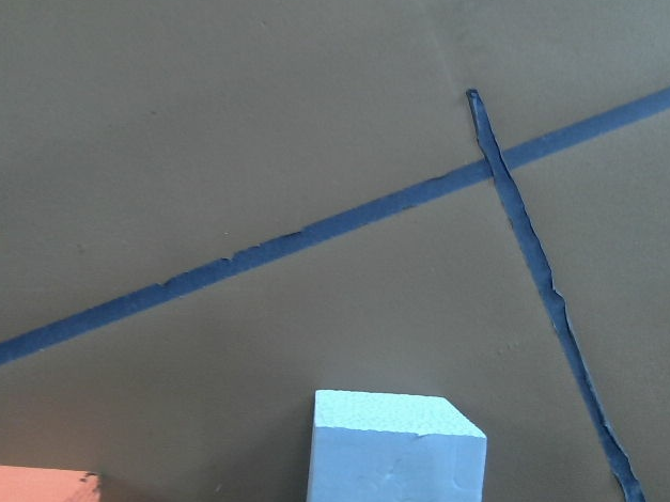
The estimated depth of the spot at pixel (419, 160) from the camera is 23.6 centimeters.
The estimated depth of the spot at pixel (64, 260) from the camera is 22.9 centimeters.
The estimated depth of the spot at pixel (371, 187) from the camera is 23.4 centimeters.
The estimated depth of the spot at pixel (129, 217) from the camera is 23.1 centimeters.
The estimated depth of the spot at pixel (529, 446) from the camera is 22.7 centimeters.
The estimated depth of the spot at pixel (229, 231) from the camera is 23.2 centimeters.
